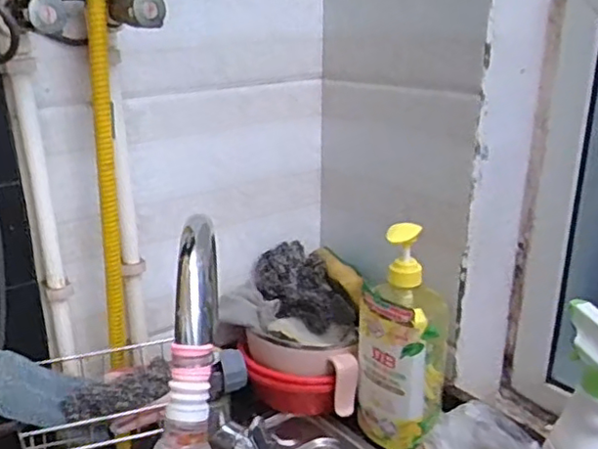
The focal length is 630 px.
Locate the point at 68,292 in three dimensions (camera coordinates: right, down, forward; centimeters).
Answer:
(-25.3, 7.5, 67.1)

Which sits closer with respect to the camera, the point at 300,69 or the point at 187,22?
the point at 187,22

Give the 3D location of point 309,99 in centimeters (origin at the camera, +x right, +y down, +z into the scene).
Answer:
(1.3, -16.7, 85.2)

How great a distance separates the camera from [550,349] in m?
0.80

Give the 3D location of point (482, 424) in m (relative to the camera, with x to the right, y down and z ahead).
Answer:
(0.205, 0.224, 0.715)

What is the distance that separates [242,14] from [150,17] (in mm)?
231

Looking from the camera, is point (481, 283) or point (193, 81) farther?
point (481, 283)

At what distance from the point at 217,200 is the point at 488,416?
413 mm

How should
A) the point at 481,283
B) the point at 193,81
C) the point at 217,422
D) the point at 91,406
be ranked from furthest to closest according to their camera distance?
the point at 481,283 → the point at 193,81 → the point at 217,422 → the point at 91,406

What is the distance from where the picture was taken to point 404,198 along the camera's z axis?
0.78 m

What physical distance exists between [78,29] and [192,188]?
0.23 meters

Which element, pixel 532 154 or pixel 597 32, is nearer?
pixel 597 32

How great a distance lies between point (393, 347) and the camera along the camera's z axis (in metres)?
0.70

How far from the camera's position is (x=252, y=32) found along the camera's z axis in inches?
30.54

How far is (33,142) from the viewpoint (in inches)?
24.23

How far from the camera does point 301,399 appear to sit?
30.82 inches

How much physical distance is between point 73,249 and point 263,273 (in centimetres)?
26.0

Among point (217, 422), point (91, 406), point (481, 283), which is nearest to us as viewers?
point (91, 406)

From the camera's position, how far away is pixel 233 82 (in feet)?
2.55

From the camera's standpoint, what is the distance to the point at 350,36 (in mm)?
809

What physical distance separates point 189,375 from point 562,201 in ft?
1.68

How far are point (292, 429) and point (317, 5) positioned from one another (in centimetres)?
54.4

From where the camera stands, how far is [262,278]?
0.84 metres
